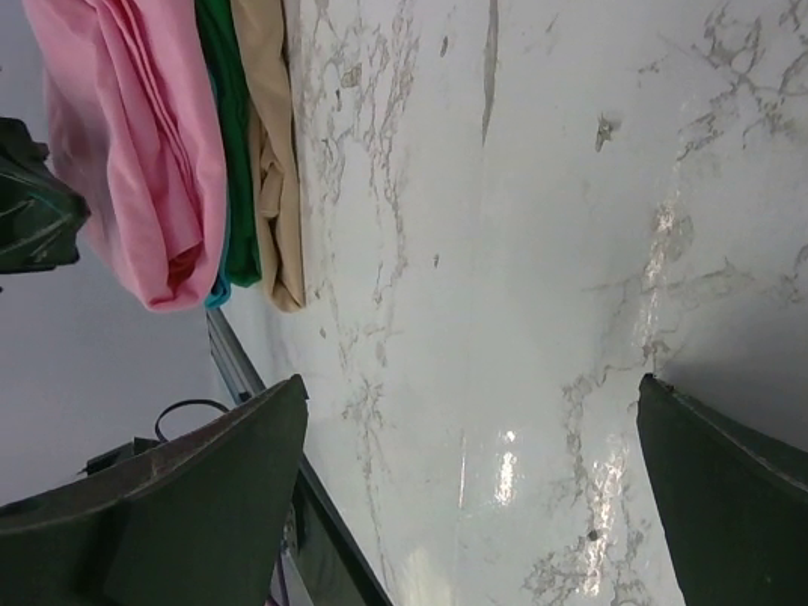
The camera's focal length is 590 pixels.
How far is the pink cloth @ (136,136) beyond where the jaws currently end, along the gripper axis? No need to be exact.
approx. 21 centimetres
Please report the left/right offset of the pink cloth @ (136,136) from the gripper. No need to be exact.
left: 19 centimetres
